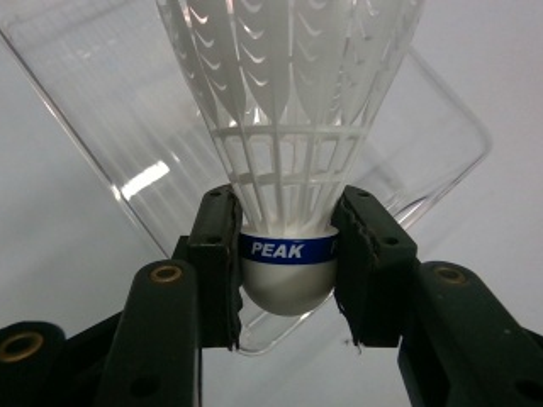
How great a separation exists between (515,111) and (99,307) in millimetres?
329

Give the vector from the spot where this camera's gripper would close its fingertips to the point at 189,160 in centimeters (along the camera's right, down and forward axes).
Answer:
(-5.5, -3.5, 11.6)

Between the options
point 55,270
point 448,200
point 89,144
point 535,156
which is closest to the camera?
point 55,270

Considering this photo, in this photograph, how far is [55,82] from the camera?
0.226 meters

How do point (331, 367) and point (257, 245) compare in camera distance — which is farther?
point (331, 367)

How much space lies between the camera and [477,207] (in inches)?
10.46

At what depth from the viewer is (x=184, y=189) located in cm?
22.4

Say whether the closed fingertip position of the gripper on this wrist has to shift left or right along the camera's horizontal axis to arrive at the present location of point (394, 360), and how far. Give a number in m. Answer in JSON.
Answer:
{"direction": "right", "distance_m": 0.070}

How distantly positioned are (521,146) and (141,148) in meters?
0.278

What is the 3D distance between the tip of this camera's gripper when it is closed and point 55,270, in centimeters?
15.4

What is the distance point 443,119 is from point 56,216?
0.272 m

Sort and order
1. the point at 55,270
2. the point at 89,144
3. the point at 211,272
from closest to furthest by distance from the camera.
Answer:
1. the point at 211,272
2. the point at 55,270
3. the point at 89,144

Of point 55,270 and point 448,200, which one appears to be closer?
point 55,270

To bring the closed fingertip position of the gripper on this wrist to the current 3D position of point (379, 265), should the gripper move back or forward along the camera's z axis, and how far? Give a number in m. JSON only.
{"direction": "back", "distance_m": 0.043}

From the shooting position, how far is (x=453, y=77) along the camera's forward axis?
29.3 cm

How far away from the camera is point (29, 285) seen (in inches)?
7.64

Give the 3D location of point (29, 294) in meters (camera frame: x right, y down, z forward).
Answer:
(-0.132, 0.050, 0.193)

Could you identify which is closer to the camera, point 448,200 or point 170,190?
point 170,190

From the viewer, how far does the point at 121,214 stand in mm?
213

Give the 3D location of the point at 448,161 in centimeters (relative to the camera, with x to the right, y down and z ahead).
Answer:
(12.7, -3.0, 27.1)

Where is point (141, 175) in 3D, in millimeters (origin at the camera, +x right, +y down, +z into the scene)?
(-80, -17, 221)

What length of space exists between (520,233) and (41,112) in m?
0.330

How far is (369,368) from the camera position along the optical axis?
0.721 ft

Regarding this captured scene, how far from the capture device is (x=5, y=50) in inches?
8.85

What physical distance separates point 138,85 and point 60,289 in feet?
0.440

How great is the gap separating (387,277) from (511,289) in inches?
9.21

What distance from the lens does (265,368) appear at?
20.7 centimetres
